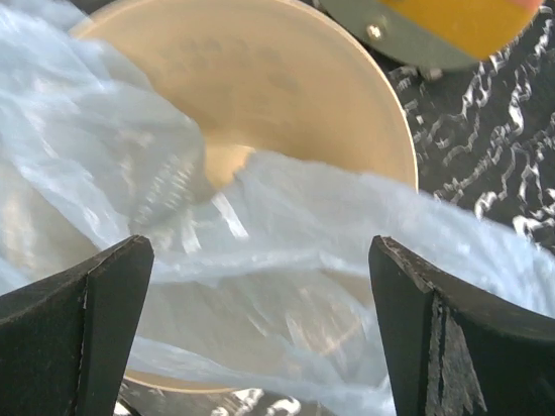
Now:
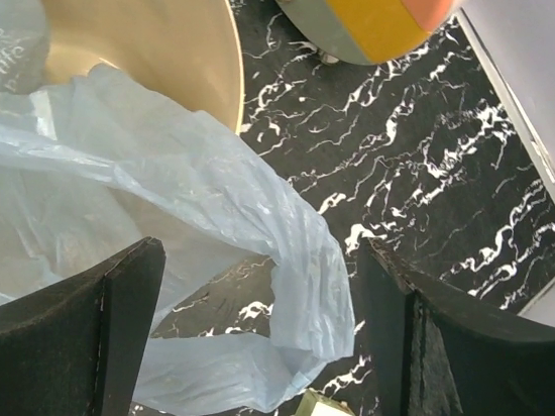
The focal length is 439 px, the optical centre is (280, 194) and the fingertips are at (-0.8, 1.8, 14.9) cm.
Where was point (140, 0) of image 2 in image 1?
[274, 85]
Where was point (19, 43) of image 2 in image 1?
[188, 161]
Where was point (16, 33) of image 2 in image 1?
[185, 154]
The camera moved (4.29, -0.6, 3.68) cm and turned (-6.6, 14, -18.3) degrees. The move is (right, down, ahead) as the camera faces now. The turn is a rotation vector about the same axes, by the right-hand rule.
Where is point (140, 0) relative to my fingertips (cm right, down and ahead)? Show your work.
In image 1: (274, 85)
Lens distortion: small
Corrected for the turn = (274, 85) rotated by (6.6, -14, 18.3) degrees = (210, 13)
Disparity in x = 210 - 140 = 70 px
Pixels from centre = 210 - 280 = -70 px
Depth = (focal length · move right - pixels from centre · move ahead) / disparity = (439 · 4.29 - (-70) · 3.68) / 70 = (1883.31 - (-257.6)) / 70 = 2140.91 / 70 = 30.6 cm
Right of the camera = (x - centre x) · depth / focal length = (140 - 280) · 30.6 / 439 = -9.8 cm
Down from the camera = (y - centre y) · depth / focal length = (0 - 194) · 30.6 / 439 = -13.5 cm
Offset = (right, down, depth) - fingertips = (-9.8, -13.5, 30.6) - (-0.8, 1.8, 14.9) = (-9.0, -15.3, 15.7) cm
Between the fingers? no
